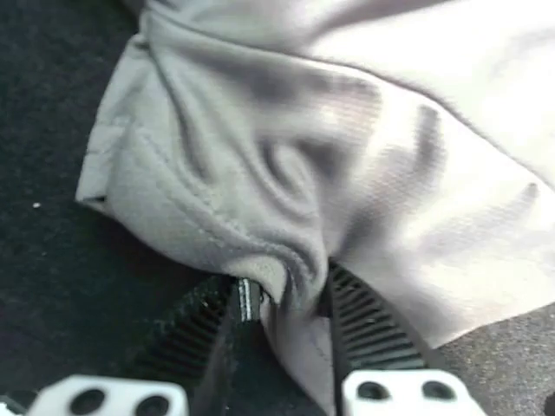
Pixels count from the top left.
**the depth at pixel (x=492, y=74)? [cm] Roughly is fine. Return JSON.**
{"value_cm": 11}

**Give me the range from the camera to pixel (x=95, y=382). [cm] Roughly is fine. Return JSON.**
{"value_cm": 7}

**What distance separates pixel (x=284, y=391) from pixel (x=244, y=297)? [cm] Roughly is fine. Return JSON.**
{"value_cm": 5}

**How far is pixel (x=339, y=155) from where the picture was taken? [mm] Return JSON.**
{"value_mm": 111}

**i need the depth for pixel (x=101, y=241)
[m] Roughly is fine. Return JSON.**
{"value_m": 0.13}

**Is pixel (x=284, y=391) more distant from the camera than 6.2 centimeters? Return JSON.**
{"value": true}

